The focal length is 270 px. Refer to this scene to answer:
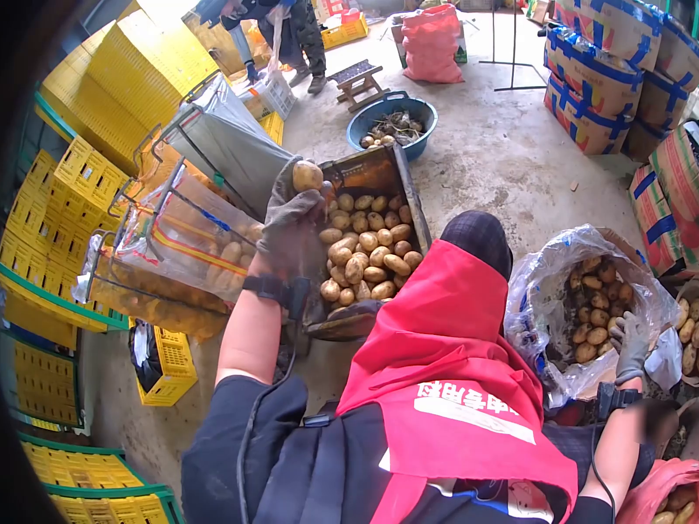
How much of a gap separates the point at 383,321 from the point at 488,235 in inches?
9.98

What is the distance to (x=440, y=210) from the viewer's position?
3.248ft

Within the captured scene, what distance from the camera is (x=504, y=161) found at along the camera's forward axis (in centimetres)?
96.8

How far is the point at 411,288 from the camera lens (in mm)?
496

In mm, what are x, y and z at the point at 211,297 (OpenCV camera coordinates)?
(-654, 156, 1131)

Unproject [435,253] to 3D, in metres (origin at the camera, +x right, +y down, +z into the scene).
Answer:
(0.160, -0.017, 0.481)

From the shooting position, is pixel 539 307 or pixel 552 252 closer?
pixel 552 252

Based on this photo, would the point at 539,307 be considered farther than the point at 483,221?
Yes

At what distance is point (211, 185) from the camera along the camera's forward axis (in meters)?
1.05

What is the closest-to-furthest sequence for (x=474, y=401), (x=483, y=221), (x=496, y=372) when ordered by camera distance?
(x=474, y=401) < (x=496, y=372) < (x=483, y=221)

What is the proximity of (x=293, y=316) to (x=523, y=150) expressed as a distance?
3.848ft

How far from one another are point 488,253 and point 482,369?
0.666ft

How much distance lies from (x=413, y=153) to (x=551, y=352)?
3.005 ft

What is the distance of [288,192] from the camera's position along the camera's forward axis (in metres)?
0.43

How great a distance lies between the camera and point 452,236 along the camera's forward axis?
1.505 ft

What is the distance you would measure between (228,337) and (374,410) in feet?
0.77

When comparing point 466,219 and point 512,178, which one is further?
point 512,178

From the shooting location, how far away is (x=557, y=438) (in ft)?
1.09

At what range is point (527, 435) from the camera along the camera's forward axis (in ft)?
0.83

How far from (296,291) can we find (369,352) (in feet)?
0.62

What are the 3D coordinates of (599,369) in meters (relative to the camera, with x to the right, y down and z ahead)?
(0.608, 0.267, 0.404)

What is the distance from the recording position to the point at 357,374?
1.621ft

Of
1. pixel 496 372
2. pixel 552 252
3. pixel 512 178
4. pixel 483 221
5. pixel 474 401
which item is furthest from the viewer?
pixel 512 178
